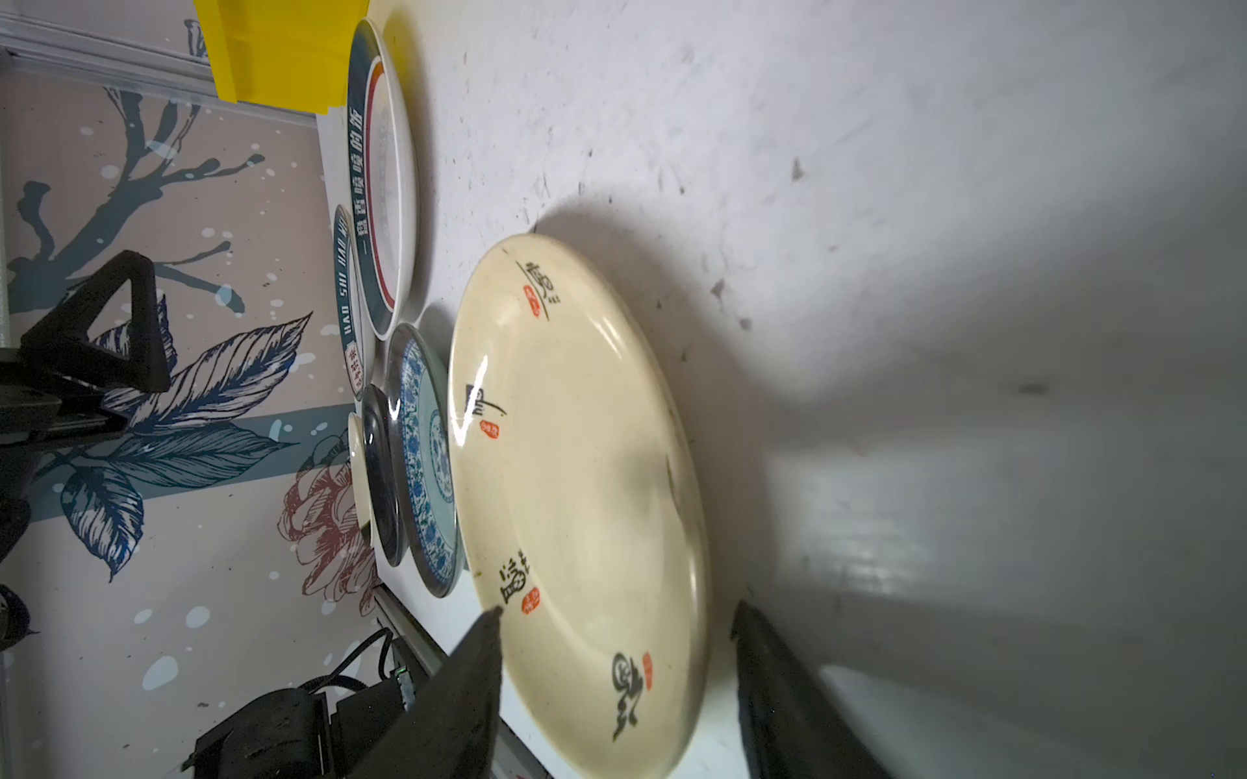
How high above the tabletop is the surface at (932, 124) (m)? 0.000
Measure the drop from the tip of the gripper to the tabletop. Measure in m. 0.024
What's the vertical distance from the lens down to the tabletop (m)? 0.074
